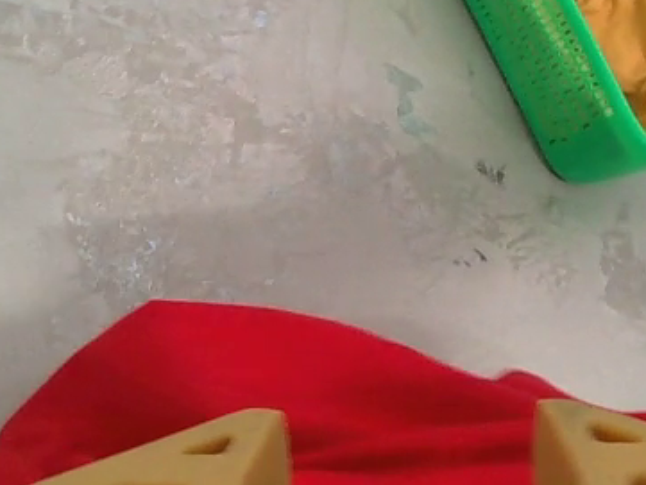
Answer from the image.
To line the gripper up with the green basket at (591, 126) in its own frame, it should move 5.4 in to the right and 4.6 in down.
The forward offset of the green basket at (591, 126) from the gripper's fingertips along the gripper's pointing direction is 16.1 in.
